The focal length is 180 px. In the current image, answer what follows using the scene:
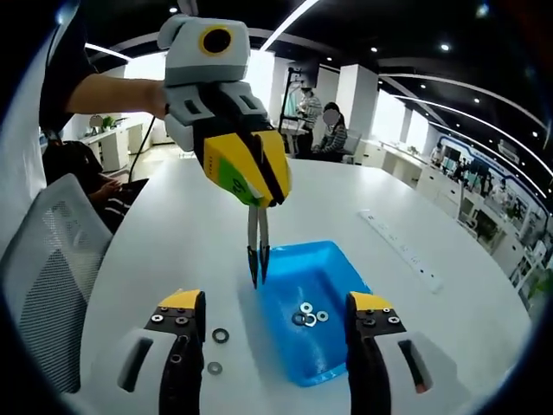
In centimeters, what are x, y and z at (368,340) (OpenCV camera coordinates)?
(5.4, 7.7, 7.5)

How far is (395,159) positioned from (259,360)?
335.4cm

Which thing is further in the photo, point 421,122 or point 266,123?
point 421,122

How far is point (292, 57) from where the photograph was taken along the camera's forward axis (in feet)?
10.569

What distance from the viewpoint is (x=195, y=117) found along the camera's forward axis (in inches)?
3.89

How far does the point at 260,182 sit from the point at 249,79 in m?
4.310

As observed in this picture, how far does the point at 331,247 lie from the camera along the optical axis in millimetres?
252

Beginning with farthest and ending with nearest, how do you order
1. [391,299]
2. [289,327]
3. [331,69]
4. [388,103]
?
[388,103], [331,69], [391,299], [289,327]

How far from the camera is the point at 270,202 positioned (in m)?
0.092

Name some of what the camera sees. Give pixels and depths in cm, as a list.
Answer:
- table (156, 251): 24.7 cm
- container (337, 355): 14.9 cm

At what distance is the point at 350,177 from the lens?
2.365 ft

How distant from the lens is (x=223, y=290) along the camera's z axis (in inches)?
8.50

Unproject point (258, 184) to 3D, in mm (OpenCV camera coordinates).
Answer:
(-9, -12, 91)

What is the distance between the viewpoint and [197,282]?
0.218 meters

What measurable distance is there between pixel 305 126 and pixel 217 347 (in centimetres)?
251.7

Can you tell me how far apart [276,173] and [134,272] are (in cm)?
26.2

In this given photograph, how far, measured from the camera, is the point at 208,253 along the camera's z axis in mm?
269

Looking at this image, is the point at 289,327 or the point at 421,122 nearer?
the point at 289,327
